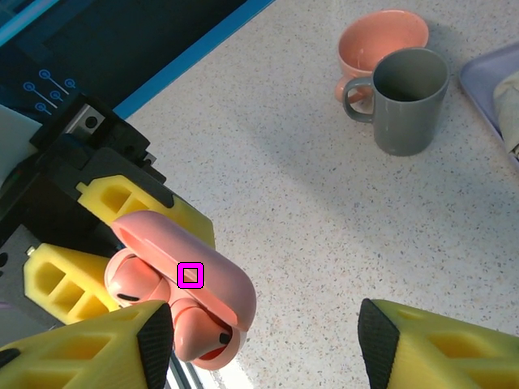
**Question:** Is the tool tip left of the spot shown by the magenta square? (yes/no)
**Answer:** No.

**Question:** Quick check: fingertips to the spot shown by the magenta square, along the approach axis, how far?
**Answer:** Approx. 1 centimetre.

